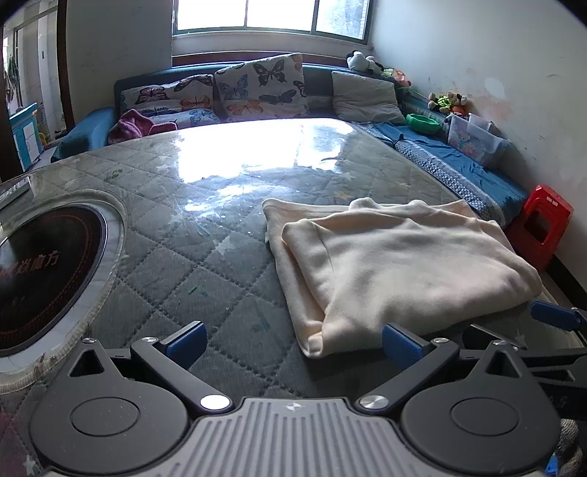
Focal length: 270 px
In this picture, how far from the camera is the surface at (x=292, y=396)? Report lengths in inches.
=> The camera is 6 in from the surface at (x=292, y=396).
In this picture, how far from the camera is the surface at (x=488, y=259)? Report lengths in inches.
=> The camera is 9 in from the surface at (x=488, y=259).
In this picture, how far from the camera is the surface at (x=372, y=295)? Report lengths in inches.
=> The camera is 7 in from the surface at (x=372, y=295).
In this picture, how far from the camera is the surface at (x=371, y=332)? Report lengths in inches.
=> The camera is 6 in from the surface at (x=371, y=332).
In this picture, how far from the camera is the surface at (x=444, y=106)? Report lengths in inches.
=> The camera is 67 in from the surface at (x=444, y=106).
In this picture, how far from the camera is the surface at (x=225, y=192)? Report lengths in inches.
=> The camera is 13 in from the surface at (x=225, y=192).
